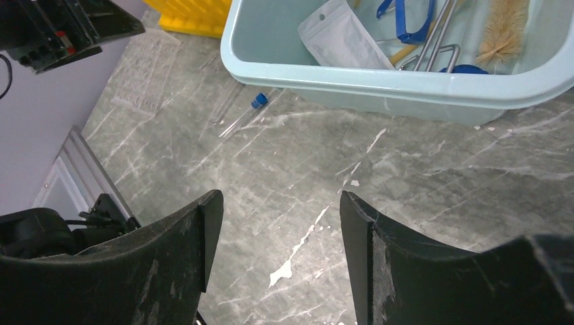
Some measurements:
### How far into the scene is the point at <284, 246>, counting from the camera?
The point at <284, 246> sits about 33.1 cm away.

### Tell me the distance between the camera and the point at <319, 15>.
28.5 cm or so.

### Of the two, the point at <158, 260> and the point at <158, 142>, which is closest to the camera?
That would be the point at <158, 260>.

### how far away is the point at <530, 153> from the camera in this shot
It's 23.9 cm away.

